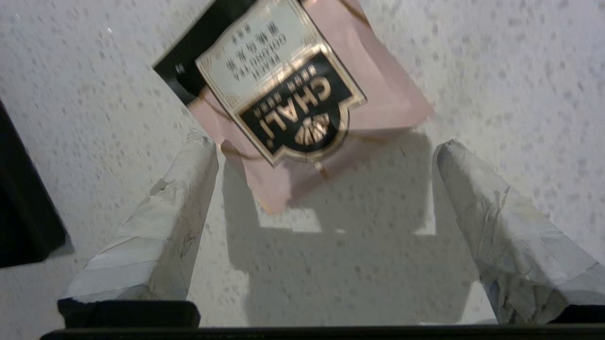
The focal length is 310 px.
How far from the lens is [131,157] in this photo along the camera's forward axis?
0.169 m

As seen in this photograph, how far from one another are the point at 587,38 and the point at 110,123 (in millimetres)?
215

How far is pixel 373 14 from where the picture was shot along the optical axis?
12.1 centimetres

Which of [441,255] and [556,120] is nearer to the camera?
[556,120]

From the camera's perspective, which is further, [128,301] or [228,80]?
[228,80]

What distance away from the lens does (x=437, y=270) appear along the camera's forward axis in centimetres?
14.8

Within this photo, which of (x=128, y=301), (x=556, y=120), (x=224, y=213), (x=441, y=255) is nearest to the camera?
(x=128, y=301)

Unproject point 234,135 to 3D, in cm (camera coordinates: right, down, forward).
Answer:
(-3.3, -1.8, 14.5)

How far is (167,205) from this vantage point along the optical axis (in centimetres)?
8.5

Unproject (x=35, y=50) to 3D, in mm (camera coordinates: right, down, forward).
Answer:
(-144, -65, 162)

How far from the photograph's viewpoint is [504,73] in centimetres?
11.7

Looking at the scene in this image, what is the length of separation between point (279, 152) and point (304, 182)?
0.019 m

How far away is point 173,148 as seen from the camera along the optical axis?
16.2cm

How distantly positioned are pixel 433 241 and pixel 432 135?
5.1cm

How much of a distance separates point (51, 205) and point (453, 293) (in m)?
0.238

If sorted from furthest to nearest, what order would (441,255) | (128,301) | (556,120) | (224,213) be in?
1. (224,213)
2. (441,255)
3. (556,120)
4. (128,301)

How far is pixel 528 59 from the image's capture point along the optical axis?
0.114 m

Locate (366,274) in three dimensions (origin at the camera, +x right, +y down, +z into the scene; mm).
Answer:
(32, 52, 157)

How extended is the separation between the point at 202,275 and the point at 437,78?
0.537 ft

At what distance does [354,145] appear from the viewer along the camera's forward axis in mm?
137

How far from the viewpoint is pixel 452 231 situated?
5.53 inches

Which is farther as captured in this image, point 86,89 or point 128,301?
point 86,89
